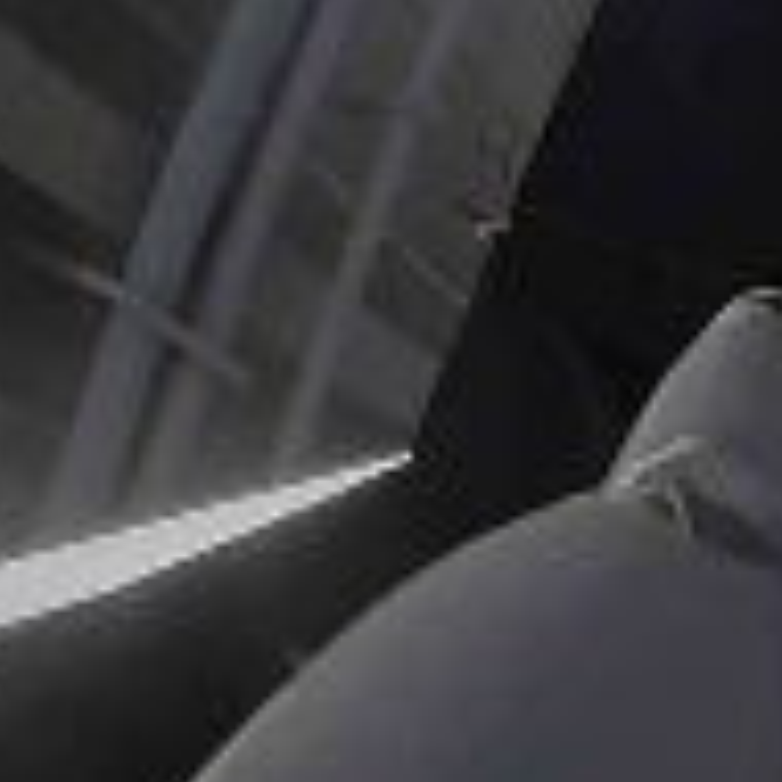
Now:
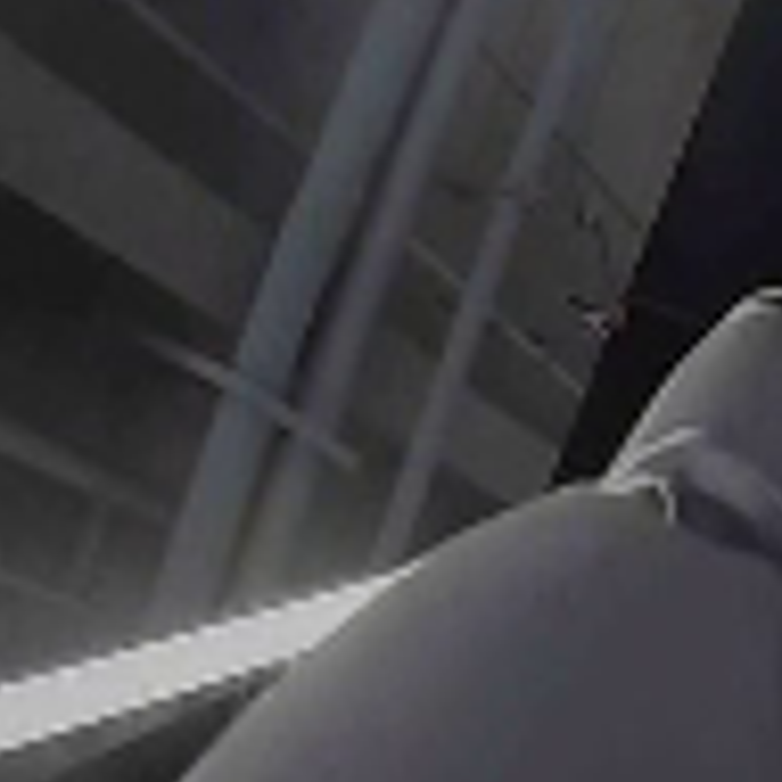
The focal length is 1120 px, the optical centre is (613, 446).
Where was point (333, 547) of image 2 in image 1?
[227, 463]
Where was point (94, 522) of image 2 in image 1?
out of view
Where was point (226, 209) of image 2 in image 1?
[117, 120]
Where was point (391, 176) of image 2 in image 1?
[285, 92]
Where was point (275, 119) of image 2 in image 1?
[169, 30]
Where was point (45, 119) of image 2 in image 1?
out of view
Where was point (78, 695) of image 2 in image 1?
out of view
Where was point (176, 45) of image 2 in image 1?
out of view
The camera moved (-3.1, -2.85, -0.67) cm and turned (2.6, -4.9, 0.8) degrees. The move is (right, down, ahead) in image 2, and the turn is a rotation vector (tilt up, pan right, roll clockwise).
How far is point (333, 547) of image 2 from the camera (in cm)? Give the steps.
Match in image 1: (227, 463)
Lens distortion: too large to triangulate
Depth by eye ≈ 298.3 cm
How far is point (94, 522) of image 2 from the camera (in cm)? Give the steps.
Match in image 1: out of view, so can't triangulate
Depth by eye ≈ 240.4 cm
